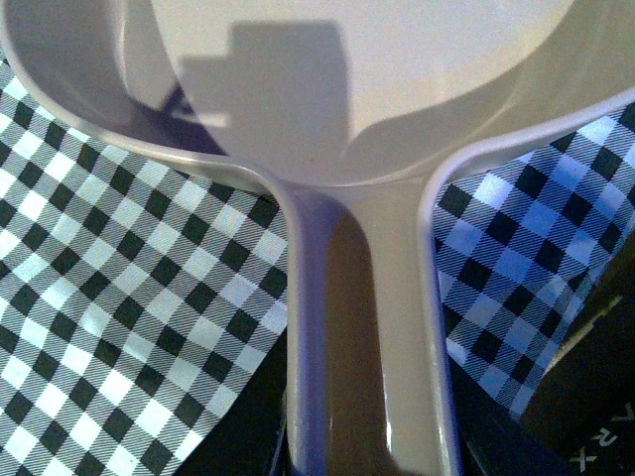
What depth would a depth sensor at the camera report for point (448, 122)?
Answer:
14.6 cm
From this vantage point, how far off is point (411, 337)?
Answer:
7.6 cm
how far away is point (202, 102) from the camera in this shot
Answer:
15.7 cm
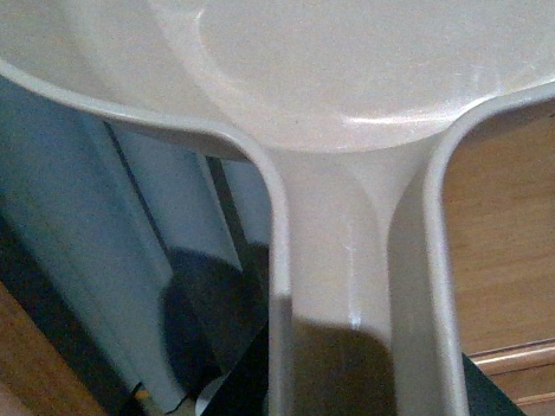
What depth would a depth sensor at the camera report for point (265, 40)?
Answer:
16.3 cm
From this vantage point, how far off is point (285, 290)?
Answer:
7.4 cm
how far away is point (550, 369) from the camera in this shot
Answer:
41.3 cm
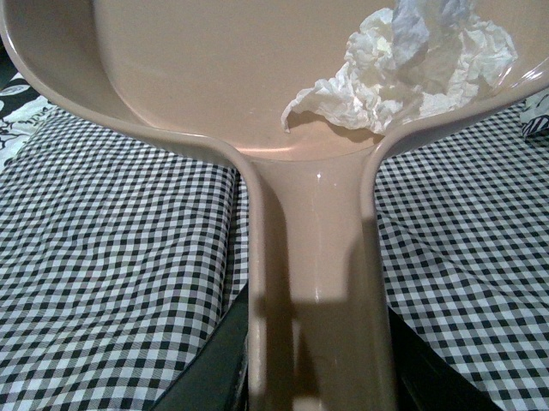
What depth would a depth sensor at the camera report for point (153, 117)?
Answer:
16.2 cm
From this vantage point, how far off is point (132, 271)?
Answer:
48.9 cm
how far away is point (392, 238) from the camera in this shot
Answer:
55.4 cm
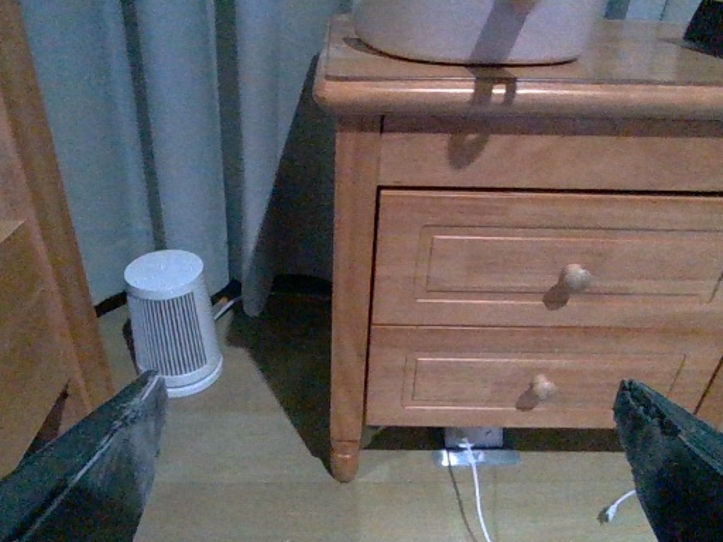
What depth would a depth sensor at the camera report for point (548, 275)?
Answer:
52.6 cm
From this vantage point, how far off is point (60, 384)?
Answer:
51.6 cm
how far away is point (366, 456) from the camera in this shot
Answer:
75.3 cm
